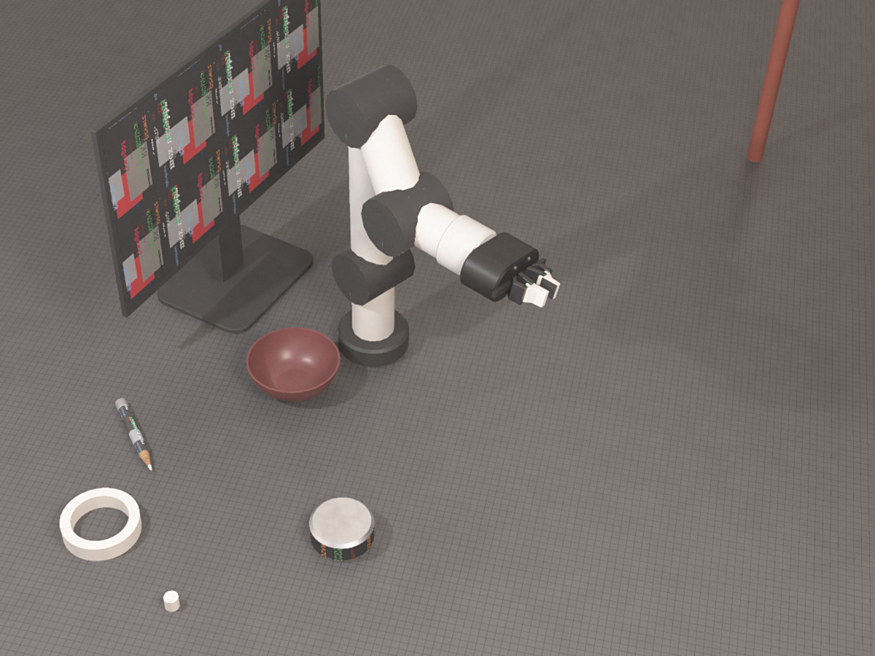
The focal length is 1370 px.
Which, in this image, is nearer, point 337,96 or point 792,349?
point 337,96

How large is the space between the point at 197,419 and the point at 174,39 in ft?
3.380

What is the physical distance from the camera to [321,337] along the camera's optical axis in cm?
202.3

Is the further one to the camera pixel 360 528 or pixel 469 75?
pixel 469 75

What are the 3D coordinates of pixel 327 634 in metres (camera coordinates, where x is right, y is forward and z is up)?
(-0.137, 1.701, -0.381)

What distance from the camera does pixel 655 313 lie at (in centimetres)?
215.3

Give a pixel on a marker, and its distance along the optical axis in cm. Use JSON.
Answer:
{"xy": [133, 431], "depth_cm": 191.6}

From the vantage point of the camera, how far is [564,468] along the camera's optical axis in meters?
1.912

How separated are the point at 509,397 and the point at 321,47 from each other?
2.059 feet

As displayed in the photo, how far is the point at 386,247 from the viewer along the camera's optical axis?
1.768 m

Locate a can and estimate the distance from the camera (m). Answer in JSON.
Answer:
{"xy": [341, 529], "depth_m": 1.777}

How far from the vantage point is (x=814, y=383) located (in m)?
2.051

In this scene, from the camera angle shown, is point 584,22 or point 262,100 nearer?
point 262,100

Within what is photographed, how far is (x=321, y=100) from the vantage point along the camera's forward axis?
220.8 centimetres

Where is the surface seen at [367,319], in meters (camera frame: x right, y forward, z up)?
(-0.103, 2.009, 0.012)

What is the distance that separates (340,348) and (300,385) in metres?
0.092

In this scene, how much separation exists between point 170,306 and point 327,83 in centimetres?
67.4

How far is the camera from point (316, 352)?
6.671ft

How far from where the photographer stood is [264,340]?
201.5 cm
